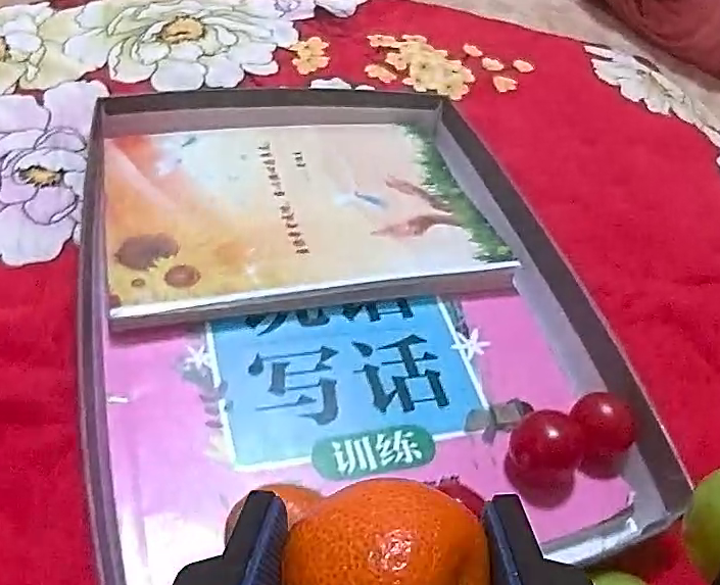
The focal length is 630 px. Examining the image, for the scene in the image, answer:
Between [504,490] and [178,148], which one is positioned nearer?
[504,490]

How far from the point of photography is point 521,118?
0.439 meters

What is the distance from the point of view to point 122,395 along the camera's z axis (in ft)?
0.801

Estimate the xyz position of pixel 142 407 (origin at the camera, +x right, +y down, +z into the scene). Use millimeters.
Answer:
(-89, 45, 242)

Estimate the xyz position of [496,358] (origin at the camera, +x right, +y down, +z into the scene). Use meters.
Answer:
(0.065, 0.031, 0.295)

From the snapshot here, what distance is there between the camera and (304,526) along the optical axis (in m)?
0.107

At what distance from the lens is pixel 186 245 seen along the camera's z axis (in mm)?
294

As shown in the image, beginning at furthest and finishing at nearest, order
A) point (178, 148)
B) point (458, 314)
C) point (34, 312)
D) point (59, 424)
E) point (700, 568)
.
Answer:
1. point (178, 148)
2. point (458, 314)
3. point (34, 312)
4. point (59, 424)
5. point (700, 568)

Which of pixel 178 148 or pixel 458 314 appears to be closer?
pixel 458 314

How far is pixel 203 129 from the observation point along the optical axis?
1.188 feet

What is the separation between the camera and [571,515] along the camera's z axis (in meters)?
0.242

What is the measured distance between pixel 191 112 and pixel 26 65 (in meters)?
0.145

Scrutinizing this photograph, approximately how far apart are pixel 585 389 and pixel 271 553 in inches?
8.73

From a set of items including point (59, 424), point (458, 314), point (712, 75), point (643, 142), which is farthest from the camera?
point (712, 75)

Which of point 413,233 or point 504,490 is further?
point 413,233

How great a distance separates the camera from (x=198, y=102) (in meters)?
0.363

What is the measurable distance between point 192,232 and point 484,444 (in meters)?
0.171

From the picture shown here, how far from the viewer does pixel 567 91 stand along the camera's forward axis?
477mm

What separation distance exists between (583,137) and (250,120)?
24.0 centimetres

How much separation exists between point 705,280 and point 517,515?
12.84 inches

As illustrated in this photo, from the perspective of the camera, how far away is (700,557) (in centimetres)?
15.2

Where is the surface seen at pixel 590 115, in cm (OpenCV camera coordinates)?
(17.9, -14.2, 46.1)

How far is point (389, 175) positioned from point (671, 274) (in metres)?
0.185
